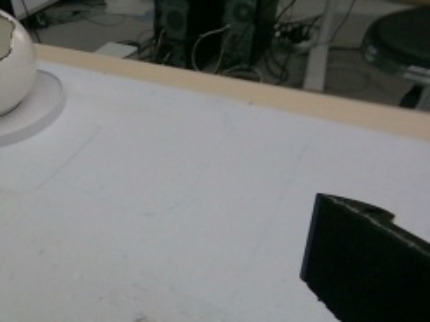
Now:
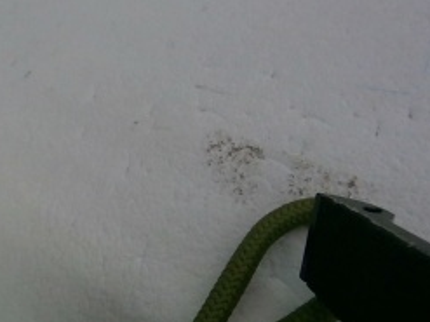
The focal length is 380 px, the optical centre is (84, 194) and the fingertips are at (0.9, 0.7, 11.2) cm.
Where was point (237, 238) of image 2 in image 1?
out of view
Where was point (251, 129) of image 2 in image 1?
[156, 315]
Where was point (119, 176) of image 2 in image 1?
out of view
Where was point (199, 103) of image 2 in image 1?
[134, 295]
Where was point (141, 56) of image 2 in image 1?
[108, 259]
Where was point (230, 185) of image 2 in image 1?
out of view
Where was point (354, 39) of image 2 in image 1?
[206, 277]
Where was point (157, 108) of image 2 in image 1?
[113, 292]
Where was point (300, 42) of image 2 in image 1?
[184, 272]
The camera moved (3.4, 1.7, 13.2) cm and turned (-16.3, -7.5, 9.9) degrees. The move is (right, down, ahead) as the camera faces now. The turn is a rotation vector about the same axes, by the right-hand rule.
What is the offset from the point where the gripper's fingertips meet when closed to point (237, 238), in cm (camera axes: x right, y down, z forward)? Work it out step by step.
In image 1: out of view, so can't triangulate
Depth: about 10.9 cm
Right of the camera = (x - centre x) * depth / focal length = (237 - 84) * 10.9 / 380 = 4.4 cm
Down from the camera = (y - centre y) * depth / focal length = (238 - 194) * 10.9 / 380 = 1.3 cm
Offset = (right, down, depth) - fingertips = (4.4, 1.3, 10.9) - (0.9, 0.7, 11.2) = (3.5, 0.6, -0.3) cm
Would the fingertips close on that exact spot? maybe
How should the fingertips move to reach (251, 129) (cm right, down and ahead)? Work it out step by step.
In image 1: (156, 315)
Lens distortion: small
Without the rotation = (156, 315) rotated by (16.3, 7.5, -9.9) degrees = (215, 188)
Parallax in y = 188 - 129 = 59 px
Pixels from centre = 188 - 194 = -6 px
Depth = (focal length * move down - pixels from centre * move ahead) / parallax = (380 * 1.7 - (-6) * 13.2) / 59 = (646 - (-79.2)) / 59 = 725.2 / 59 = 12.3 cm
Right of the camera = (x - centre x) * depth / focal length = (251 - 84) * 12.3 / 380 = 5.4 cm
Down from the camera = (y - centre y) * depth / focal length = (129 - 194) * 12.3 / 380 = -2.1 cm
Offset = (right, down, depth) - fingertips = (5.4, -2.1, 12.3) - (0.9, 0.7, 11.2) = (4.5, -2.8, 1.1) cm
Would the fingertips close on that exact spot? no
